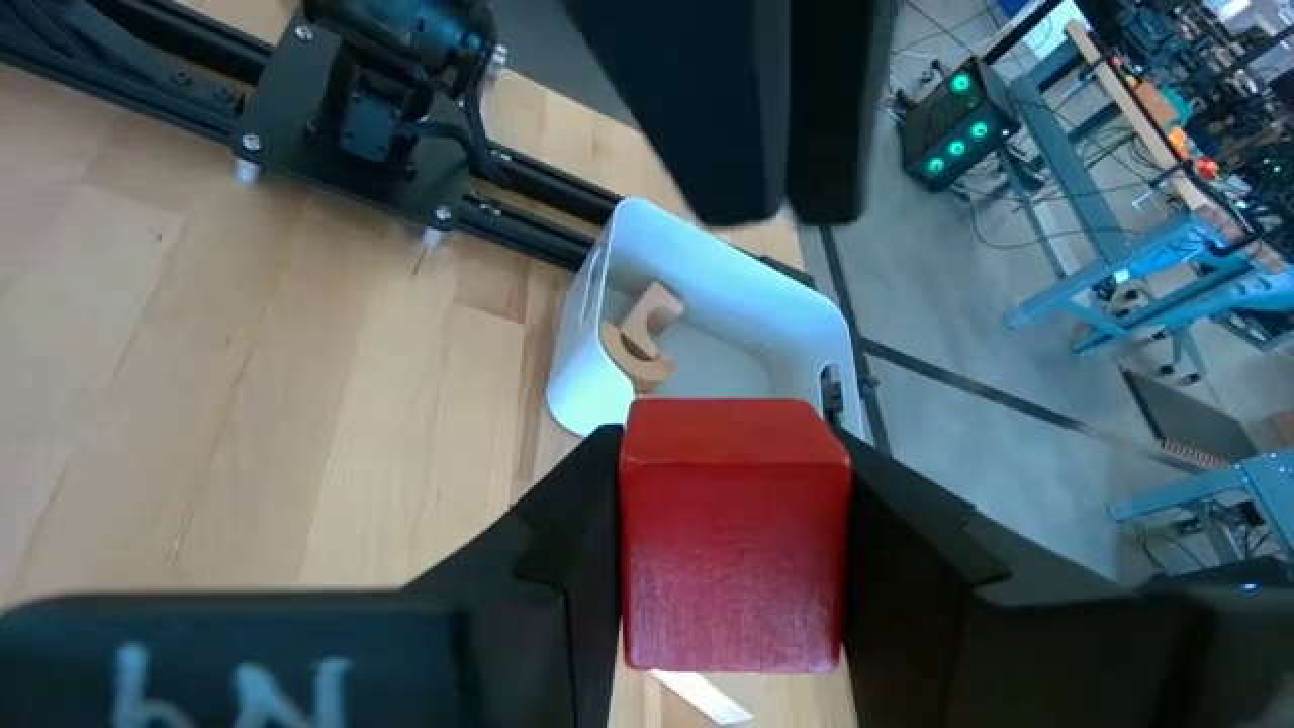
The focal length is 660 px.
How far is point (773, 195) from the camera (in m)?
0.090
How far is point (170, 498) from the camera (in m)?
0.276
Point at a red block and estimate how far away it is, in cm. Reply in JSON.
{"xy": [734, 464], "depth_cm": 8.6}
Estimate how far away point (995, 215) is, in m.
3.533
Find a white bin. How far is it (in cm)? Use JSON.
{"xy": [757, 336], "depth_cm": 50.7}
